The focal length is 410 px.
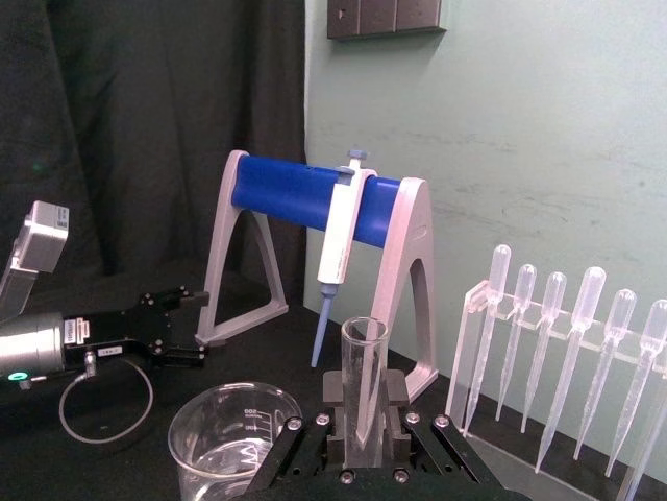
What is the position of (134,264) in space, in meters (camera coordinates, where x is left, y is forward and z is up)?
(0.426, 0.880, -0.028)

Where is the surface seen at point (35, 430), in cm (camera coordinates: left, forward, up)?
(32.1, 44.0, -19.3)

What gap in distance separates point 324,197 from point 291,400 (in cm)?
22.7

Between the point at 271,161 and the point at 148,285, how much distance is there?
429 millimetres

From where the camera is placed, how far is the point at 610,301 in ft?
2.18

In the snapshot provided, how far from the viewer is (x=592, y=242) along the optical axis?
2.187 feet

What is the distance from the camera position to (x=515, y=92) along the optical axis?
687mm

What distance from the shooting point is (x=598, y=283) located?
0.31 meters

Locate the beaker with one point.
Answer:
[225,445]

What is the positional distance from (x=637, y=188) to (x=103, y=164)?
0.91m

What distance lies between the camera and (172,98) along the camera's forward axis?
2.678 feet

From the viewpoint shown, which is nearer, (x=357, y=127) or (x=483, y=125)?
(x=483, y=125)

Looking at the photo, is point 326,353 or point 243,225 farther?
point 243,225

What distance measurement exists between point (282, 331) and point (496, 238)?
43.4 centimetres

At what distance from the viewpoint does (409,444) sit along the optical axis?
0.425 ft

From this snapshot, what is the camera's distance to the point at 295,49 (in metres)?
0.94

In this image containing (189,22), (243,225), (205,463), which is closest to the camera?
(205,463)

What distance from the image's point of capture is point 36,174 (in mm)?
691
